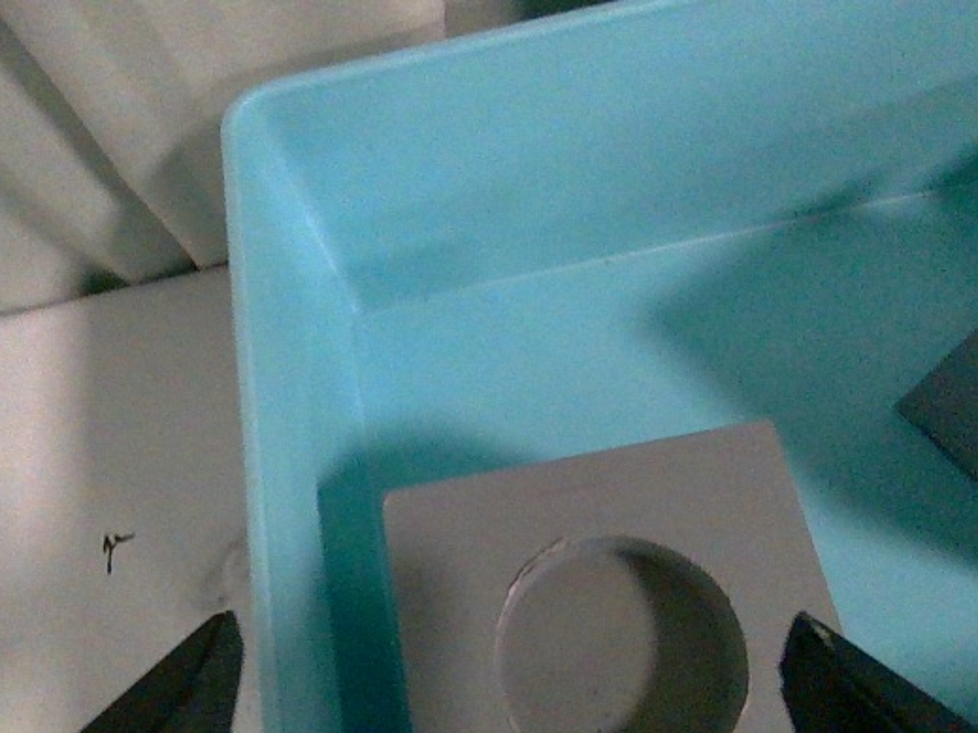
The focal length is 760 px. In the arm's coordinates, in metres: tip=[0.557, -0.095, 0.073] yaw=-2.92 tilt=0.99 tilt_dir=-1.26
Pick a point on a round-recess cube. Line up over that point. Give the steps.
Round-recess cube: pixel (619, 666)
Where the gripper would land: (503, 695)
Error right in the image ≈ 0.024 m
Error up in the image ≈ 0.007 m
Image right, in the arm's axes = (cos(yaw), sin(yaw)) = (cos(-2.92), sin(-2.92)) = (-0.976, -0.220)
Image up, in the arm's axes = (-sin(yaw), cos(yaw)) = (0.220, -0.976)
Move = error right × image right + error up × image up = 0.024 × (-0.976, -0.220) + 0.007 × (0.220, -0.976) = (-0.022, -0.012) m
Target = tip + move = (0.557, -0.095) + (-0.022, -0.012) = (0.535, -0.107) m
Length of the move = √((-0.022)² + (-0.012)²) = 0.025 m
Lined up before the move (within 0.02 m)? 0.025 ≥ 0.02, so no
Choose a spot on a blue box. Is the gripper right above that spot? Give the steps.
Blue box: pixel (287, 432)
Where the gripper would land: (503, 695)
Error right in the image ≈ -0.050 m
Error up in the image ≈ 0.060 m
Image right, in the arm's axes = (cos(yaw), sin(yaw)) = (cos(-2.92), sin(-2.92)) = (-0.976, -0.220)
Image up, in the arm's axes = (-sin(yaw), cos(yaw)) = (0.220, -0.976)
Move = error right × image right + error up × image up = -0.050 × (-0.976, -0.220) + 0.060 × (0.220, -0.976) = (0.062, -0.048) m
Target = tip + move = (0.557, -0.095) + (0.062, -0.048) = (0.619, -0.143) m
Length of the move = √(0.062² + (-0.048)²) = 0.078 m
Lined up (within 0.02 m)? 0.078 ≥ 0.02, so no
